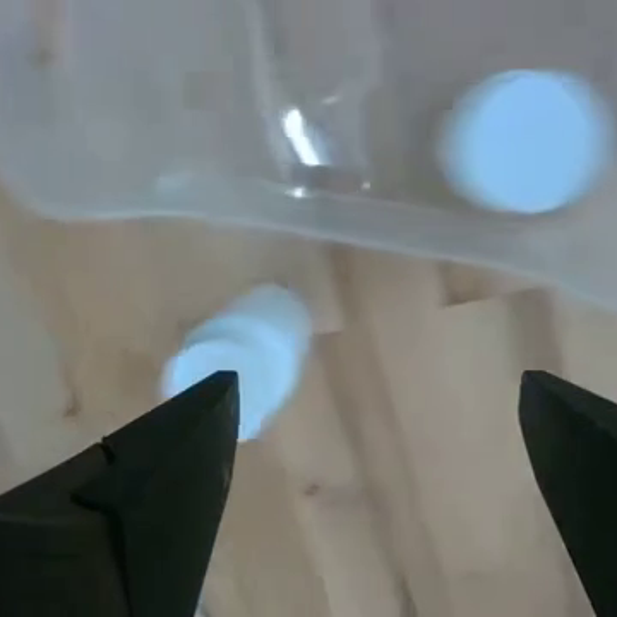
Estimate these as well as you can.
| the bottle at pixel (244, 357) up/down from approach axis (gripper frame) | Down by 0.024 m. |
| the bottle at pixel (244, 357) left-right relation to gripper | Left. |
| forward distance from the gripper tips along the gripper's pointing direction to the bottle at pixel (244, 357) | 0.070 m. |
